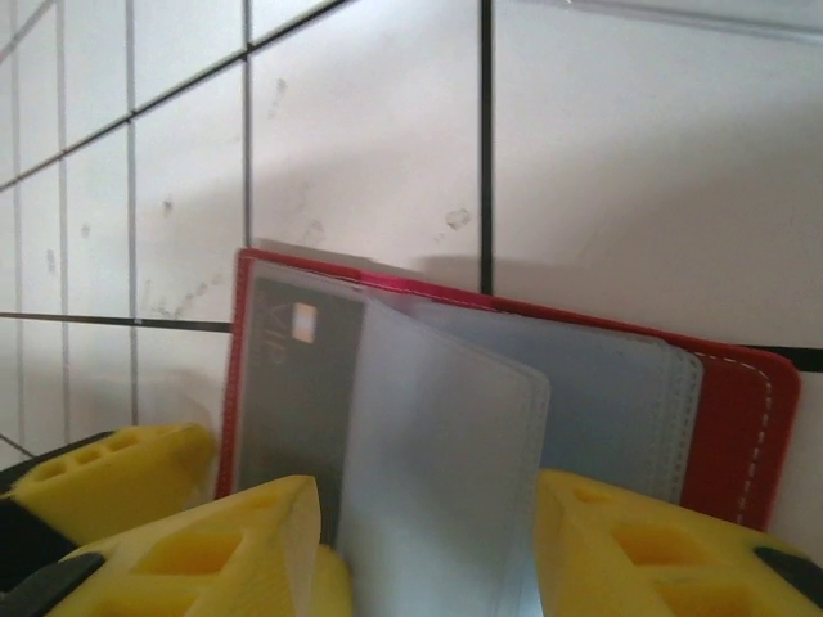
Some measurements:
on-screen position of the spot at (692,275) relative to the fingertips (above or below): Above
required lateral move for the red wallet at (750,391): Right
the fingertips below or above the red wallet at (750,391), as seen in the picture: Below
